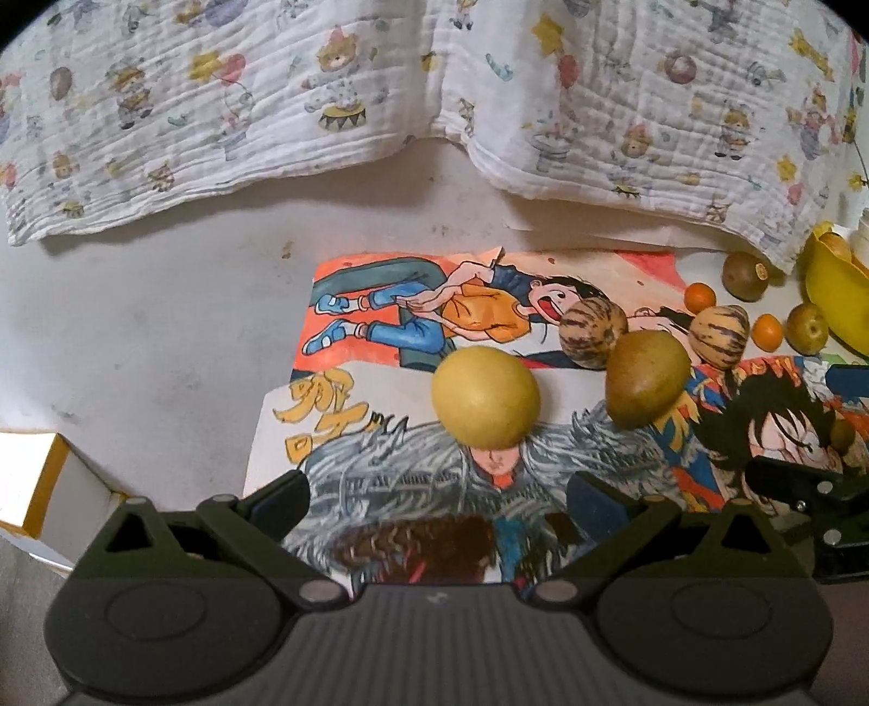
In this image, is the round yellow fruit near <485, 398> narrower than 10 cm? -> Yep.
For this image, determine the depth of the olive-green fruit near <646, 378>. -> Around 21.9 cm.
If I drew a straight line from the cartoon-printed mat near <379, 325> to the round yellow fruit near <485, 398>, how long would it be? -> Around 12.9 cm.
